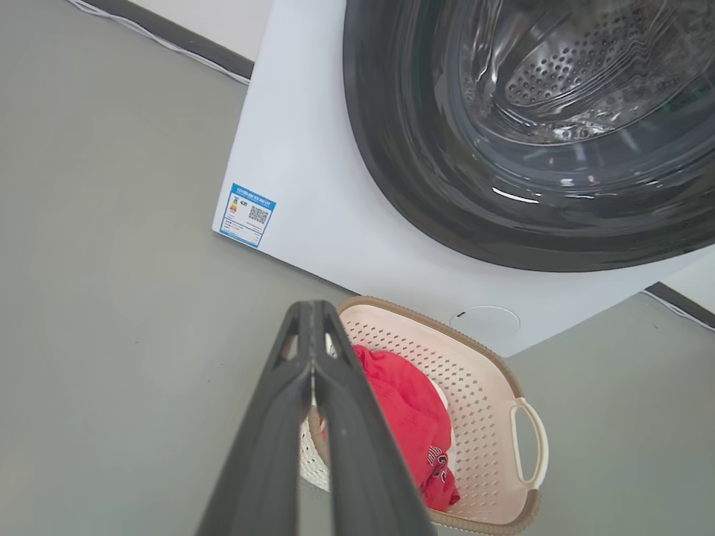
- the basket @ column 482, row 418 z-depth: 0.54m
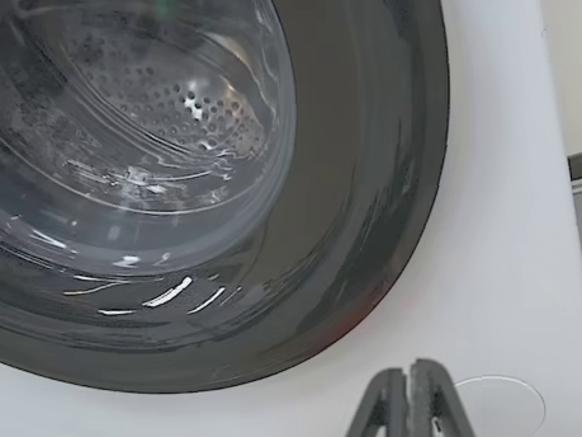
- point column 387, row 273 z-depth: 0.44m
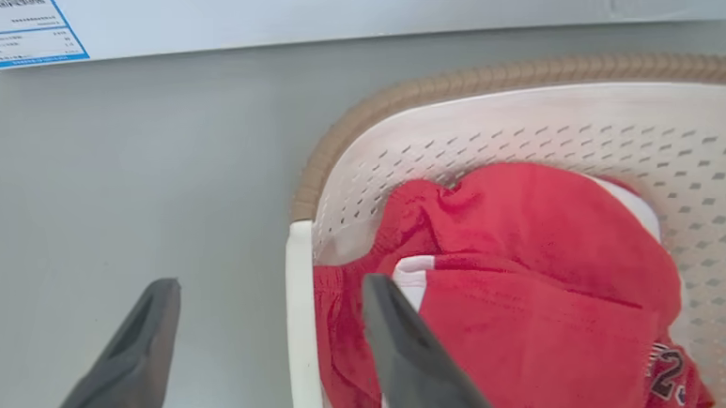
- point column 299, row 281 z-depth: 0.16m
